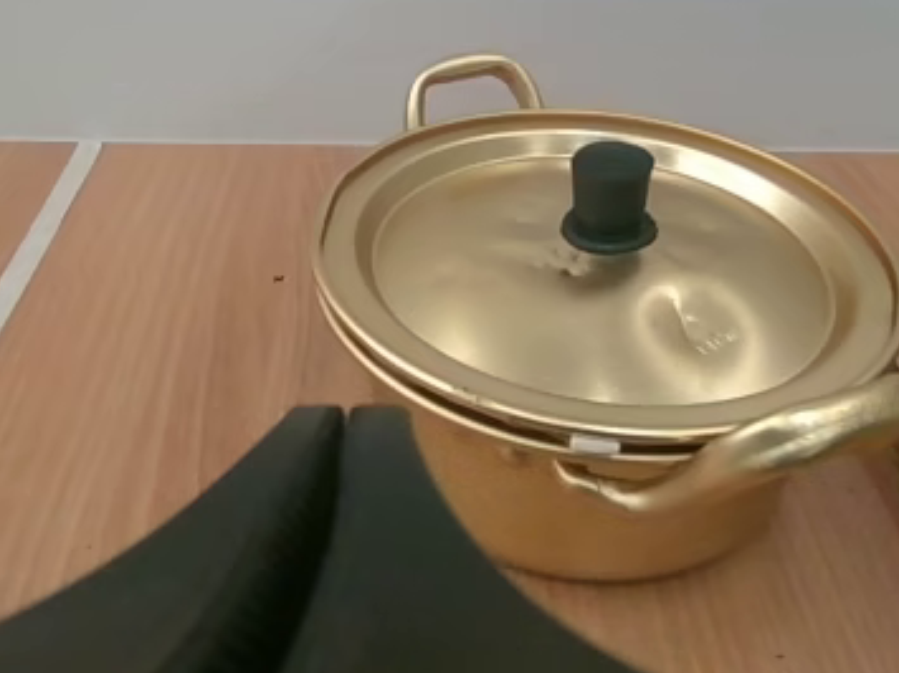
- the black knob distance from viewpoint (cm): 27
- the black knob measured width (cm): 2
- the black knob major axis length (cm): 3
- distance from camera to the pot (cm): 25
